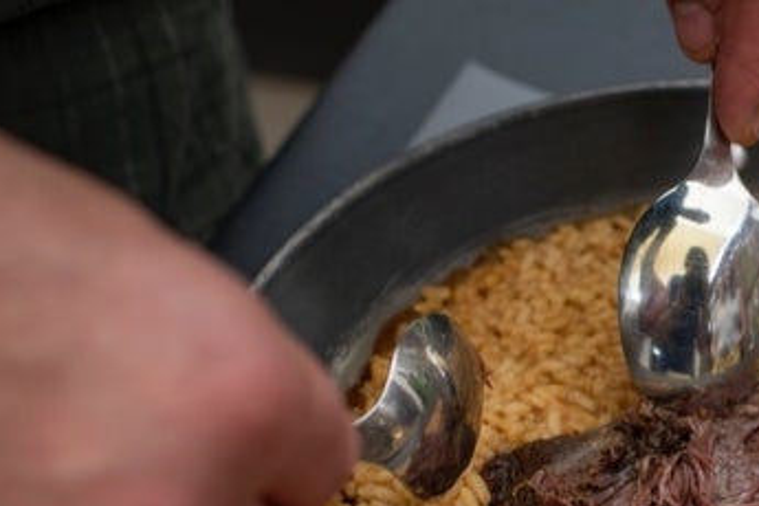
Q: Can you tell how far the silver spoon at x=702, y=282 is from the camera in metres?
A: 0.58 m
